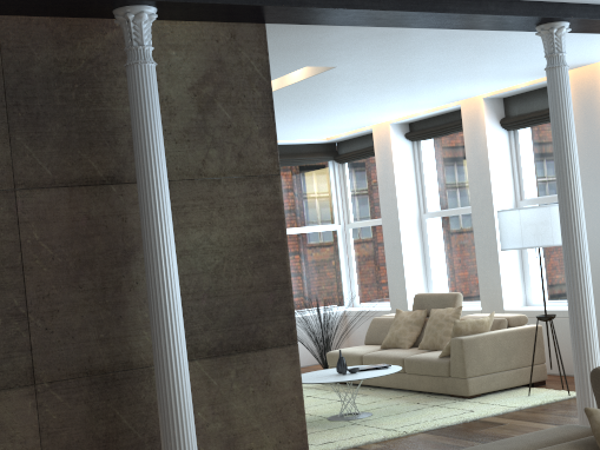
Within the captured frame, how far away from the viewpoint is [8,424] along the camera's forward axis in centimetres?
536

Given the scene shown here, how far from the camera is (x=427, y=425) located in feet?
27.7

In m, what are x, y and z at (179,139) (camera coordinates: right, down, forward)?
(-0.67, -0.48, 5.91)

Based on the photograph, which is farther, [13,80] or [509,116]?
[509,116]

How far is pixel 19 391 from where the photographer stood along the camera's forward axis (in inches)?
212

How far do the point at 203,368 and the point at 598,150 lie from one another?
545 centimetres

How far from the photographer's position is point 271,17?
6.03m

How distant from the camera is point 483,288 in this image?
11540 millimetres

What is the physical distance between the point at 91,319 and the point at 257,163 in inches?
52.1

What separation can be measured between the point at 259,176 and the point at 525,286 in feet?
19.8

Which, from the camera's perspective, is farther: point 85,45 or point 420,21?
point 420,21

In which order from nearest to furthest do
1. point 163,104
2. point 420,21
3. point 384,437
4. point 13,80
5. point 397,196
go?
point 13,80
point 163,104
point 420,21
point 384,437
point 397,196

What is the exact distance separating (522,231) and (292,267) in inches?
220

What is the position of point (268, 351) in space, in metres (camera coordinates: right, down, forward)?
(-0.18, 0.74, 6.08)

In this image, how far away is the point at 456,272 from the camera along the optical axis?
12501mm

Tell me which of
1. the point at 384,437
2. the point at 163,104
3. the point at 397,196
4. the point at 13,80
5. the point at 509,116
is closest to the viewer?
the point at 13,80

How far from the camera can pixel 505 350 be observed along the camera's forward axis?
9785 millimetres

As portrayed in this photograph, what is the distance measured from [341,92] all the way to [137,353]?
189 inches

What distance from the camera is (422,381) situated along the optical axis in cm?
1016

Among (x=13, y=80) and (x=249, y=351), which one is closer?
(x=13, y=80)

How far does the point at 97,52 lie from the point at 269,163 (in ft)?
3.80

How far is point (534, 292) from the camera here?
11.3m

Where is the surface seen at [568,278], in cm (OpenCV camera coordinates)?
(181, 36, 693)
